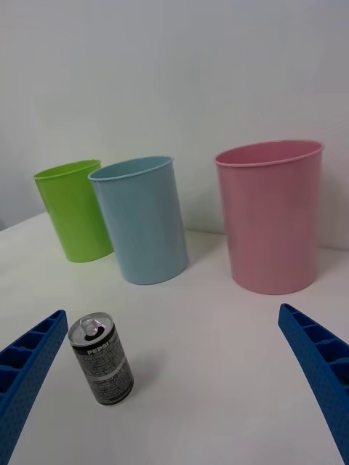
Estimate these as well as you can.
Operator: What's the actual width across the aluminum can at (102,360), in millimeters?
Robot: 51 mm, roughly.
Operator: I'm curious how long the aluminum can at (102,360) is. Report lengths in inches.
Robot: Best guess, 4.5 in.
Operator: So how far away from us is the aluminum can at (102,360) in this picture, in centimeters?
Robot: Around 31.5 cm.
